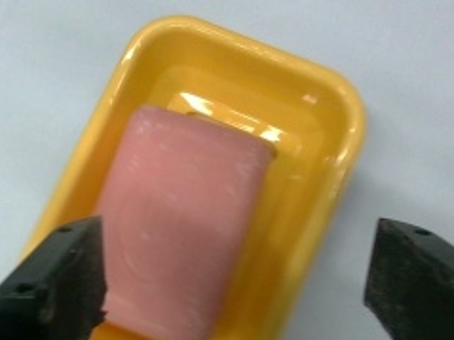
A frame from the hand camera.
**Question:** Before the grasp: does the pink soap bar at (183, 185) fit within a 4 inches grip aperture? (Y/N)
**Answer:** Y.

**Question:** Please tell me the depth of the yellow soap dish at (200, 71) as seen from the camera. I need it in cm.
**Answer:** 16.7

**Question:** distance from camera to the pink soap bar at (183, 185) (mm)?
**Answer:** 139

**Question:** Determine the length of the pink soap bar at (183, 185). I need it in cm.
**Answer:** 7.5

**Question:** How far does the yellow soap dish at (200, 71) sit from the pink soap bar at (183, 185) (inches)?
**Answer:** 2.2

